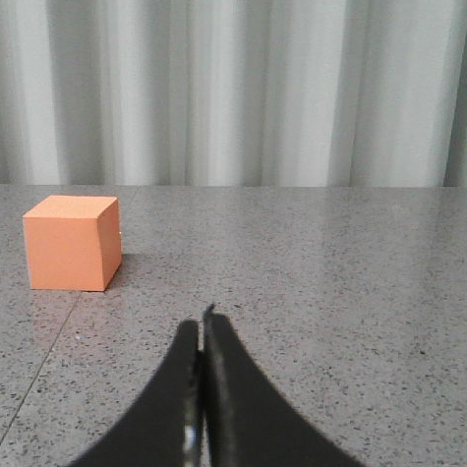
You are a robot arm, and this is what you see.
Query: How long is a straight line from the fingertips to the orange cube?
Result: 28 cm.
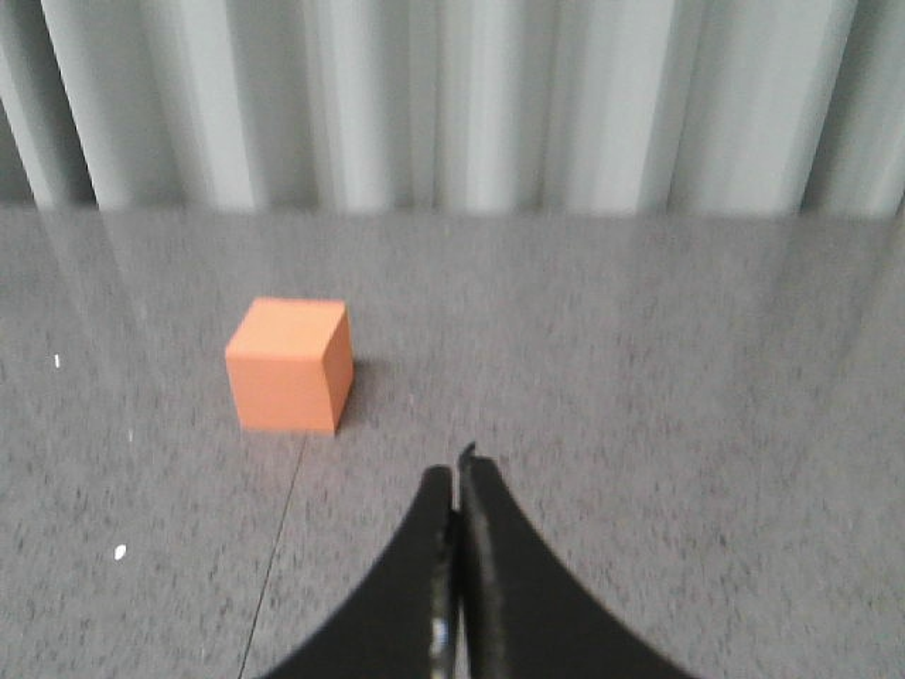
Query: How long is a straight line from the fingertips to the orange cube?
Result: 31 cm.
